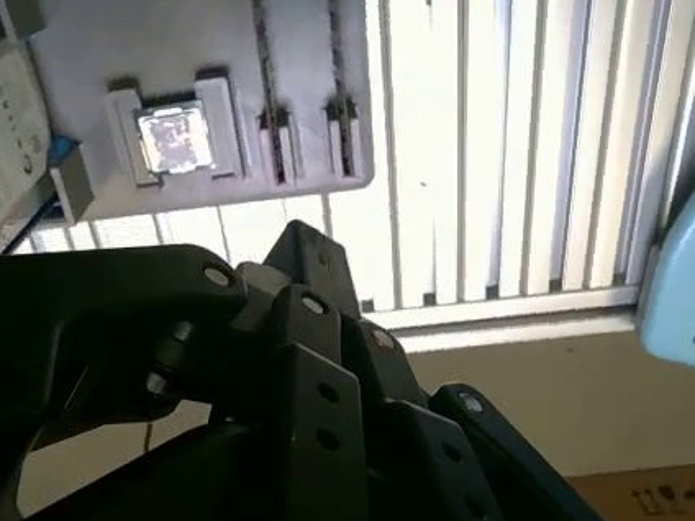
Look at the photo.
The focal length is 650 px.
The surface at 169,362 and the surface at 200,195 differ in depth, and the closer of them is the surface at 169,362.
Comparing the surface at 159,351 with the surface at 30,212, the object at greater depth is the surface at 30,212.
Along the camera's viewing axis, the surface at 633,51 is 0.354 m out.
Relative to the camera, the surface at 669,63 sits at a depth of 0.359 m.
